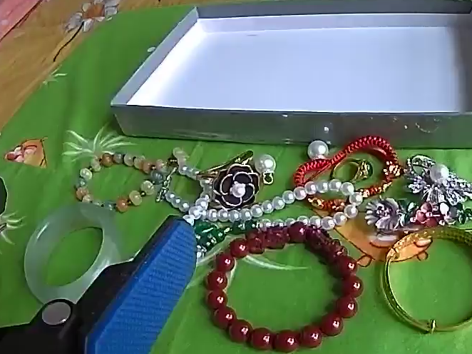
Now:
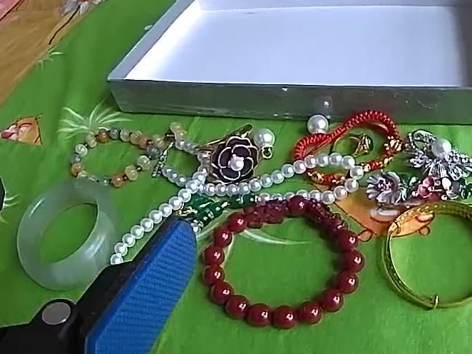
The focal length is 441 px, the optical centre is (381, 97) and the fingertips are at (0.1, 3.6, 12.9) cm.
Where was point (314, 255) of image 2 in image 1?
[314, 280]
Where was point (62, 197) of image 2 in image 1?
[67, 221]
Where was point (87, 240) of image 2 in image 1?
[93, 265]
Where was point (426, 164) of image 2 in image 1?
[424, 190]
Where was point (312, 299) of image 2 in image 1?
[312, 323]
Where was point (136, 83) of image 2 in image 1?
[139, 108]
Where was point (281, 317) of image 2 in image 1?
[283, 341]
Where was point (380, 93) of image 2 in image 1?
[380, 118]
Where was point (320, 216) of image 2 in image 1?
[320, 242]
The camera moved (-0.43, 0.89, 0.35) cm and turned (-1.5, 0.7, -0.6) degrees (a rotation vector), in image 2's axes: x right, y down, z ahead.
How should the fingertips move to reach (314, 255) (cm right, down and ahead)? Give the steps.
In image 1: (314, 280)
Lens distortion: too large to triangulate
Estimated depth ≈ 21.7 cm
Right of the camera ≈ -3.5 cm
Down from the camera ≈ 8.2 cm
From the fingertips = (right, down, depth) - fingertips = (-3.5, 8.2, 21.7) - (0.1, 3.6, 12.9) = (-3.6, 4.6, 8.8) cm
Between the fingers? no
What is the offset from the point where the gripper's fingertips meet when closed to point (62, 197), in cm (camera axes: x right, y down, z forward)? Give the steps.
In image 1: (67, 221)
Lens distortion: too large to triangulate
Estimated depth ≈ 23.1 cm
Right of the camera ≈ -21.3 cm
Down from the camera ≈ 6.6 cm
From the fingertips = (right, down, depth) - fingertips = (-21.3, 6.6, 23.1) - (0.1, 3.6, 12.9) = (-21.4, 3.0, 10.2) cm
Between the fingers? no
